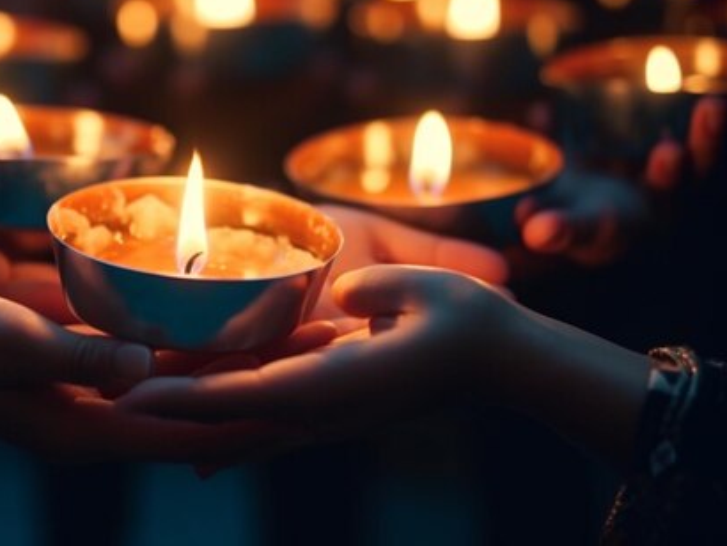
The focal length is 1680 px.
the candle holder located at (194,295) longest visible dimension - 0.078 m
